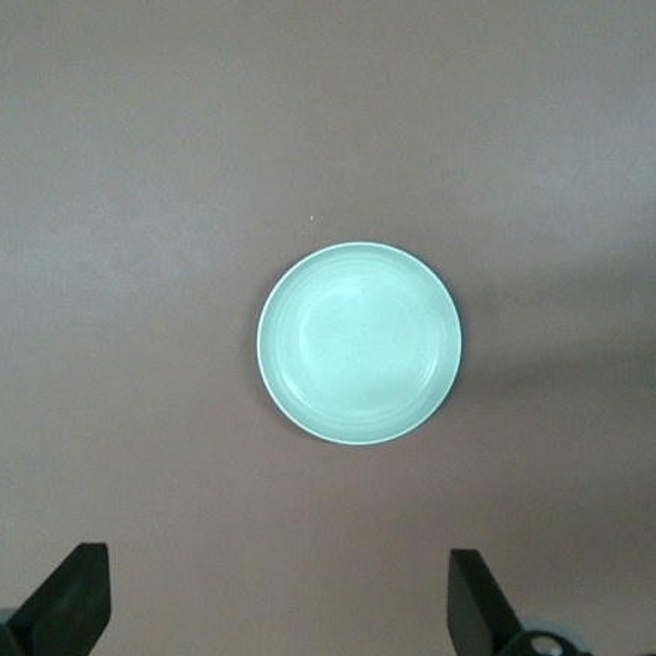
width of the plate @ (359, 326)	0.184 m.
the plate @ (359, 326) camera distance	0.538 m.
